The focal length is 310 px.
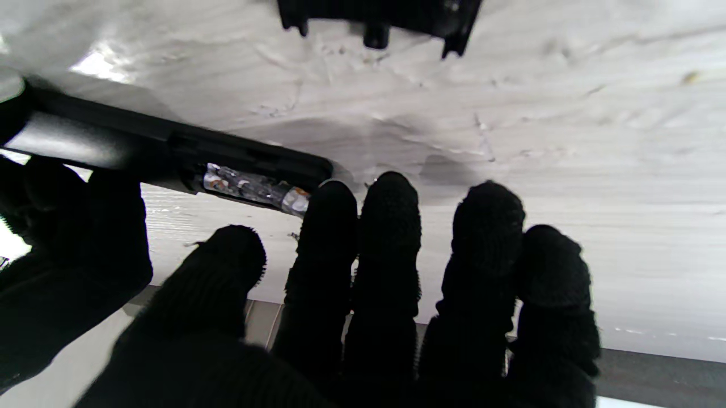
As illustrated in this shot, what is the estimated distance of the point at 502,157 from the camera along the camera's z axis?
0.315ft

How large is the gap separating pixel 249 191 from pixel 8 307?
3.23 inches

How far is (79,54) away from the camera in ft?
0.298

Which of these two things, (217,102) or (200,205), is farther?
(200,205)

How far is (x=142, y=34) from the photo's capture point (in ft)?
0.265

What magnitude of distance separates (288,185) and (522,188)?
0.084 meters

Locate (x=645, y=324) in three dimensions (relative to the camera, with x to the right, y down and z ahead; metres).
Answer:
(0.206, 0.085, 0.221)

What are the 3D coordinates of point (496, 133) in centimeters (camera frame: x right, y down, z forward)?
(3.8, -2.1, 8.8)

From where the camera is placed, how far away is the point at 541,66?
6.9cm

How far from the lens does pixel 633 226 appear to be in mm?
116

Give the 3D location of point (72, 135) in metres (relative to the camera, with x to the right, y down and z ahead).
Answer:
(-0.107, -0.027, 0.114)

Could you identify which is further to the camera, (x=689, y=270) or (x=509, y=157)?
(x=689, y=270)

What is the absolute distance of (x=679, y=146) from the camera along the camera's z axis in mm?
80

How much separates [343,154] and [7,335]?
0.119 meters

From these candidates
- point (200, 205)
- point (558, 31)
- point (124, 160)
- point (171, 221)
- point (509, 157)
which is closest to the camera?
point (558, 31)

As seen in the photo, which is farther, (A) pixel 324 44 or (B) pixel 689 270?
(B) pixel 689 270

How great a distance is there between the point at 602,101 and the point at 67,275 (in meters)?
0.172

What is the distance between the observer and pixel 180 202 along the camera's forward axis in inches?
7.22

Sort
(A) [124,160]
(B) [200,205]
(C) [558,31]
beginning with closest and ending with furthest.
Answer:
(C) [558,31], (A) [124,160], (B) [200,205]

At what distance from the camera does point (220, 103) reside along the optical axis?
0.099 metres

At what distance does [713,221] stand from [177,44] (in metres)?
0.179

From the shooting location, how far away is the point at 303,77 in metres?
0.084

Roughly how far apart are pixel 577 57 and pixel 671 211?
0.258 feet
